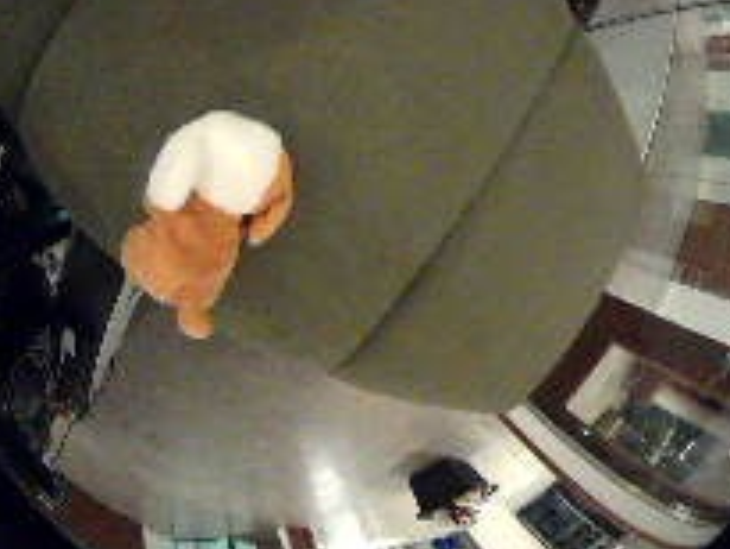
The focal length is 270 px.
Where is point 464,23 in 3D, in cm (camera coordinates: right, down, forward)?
(11.7, -28.7, 20.8)

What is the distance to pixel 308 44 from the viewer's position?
189 millimetres

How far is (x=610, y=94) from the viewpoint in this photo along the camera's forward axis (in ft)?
1.03

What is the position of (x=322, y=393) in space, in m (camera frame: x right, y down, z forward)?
(-0.168, 0.474, 1.071)

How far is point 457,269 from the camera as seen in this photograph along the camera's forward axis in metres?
0.36

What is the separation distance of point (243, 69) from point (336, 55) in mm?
92

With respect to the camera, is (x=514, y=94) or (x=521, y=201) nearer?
(x=514, y=94)

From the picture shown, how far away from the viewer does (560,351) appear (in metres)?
0.60

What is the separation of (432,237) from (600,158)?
397mm

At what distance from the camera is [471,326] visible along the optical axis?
1.390 ft

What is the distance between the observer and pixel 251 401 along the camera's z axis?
3.321ft

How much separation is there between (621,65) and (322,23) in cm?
342.7

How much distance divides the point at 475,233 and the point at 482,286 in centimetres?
9.2

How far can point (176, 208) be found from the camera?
15.7 cm

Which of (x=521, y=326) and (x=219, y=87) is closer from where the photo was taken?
(x=219, y=87)

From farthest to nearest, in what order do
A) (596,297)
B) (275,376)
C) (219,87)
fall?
1. (275,376)
2. (596,297)
3. (219,87)

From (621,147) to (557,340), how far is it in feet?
1.52

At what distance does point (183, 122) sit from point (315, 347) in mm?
298

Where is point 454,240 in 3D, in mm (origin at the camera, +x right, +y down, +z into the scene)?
(115, -40, 338)

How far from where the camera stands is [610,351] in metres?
1.17

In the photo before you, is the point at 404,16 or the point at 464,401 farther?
the point at 464,401

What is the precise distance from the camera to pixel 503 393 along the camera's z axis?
580mm

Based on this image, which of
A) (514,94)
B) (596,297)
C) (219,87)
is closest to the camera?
(219,87)
